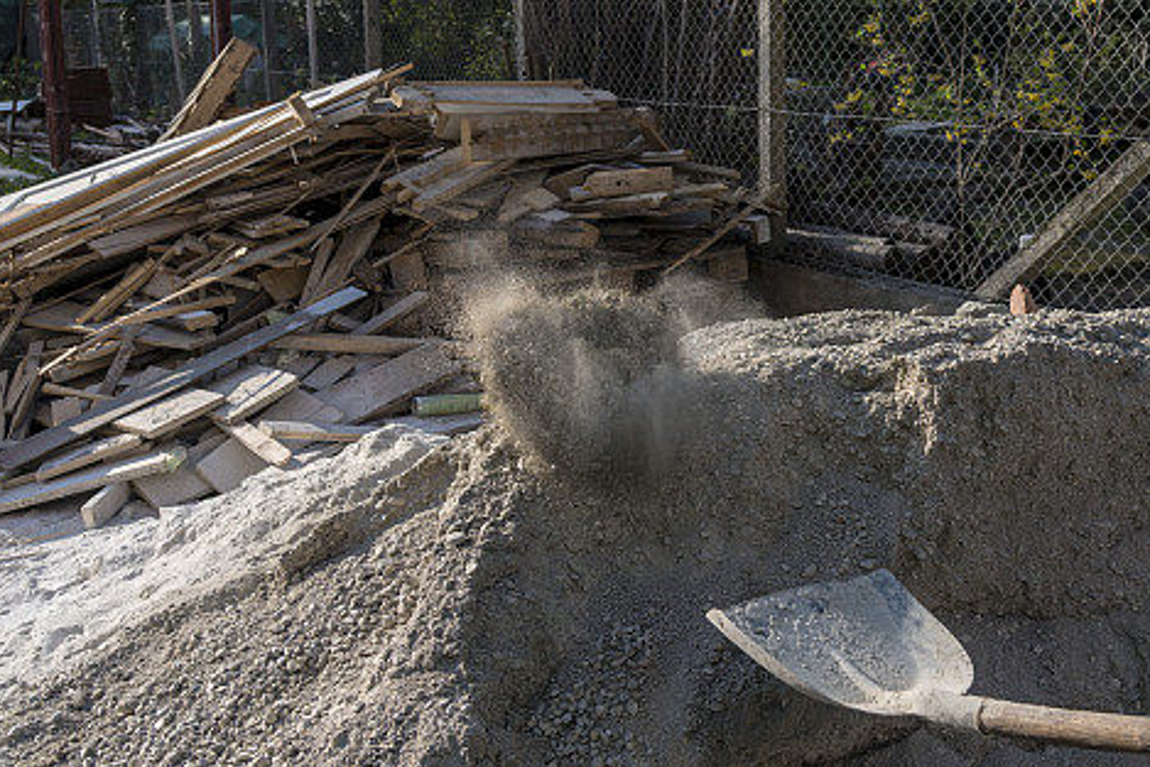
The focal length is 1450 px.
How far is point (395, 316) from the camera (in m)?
7.590
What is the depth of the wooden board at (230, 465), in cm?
641.0
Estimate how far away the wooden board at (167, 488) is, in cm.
632.8
